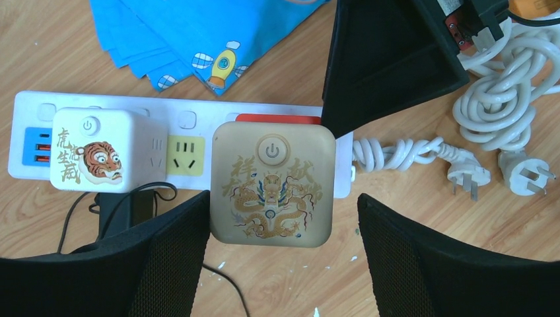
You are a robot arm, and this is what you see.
From the camera's view, the hand is located, with respect to the white power strip, on the right.
The gripper backs away from the tiger cube at 109,141 by moving to the right.
to get centred horizontally in the frame, the blue cloth at 175,39 needs to go right.
Toward the tiger cube at 109,141, the blue cloth at 175,39 must move in the image in this vertical direction: down.
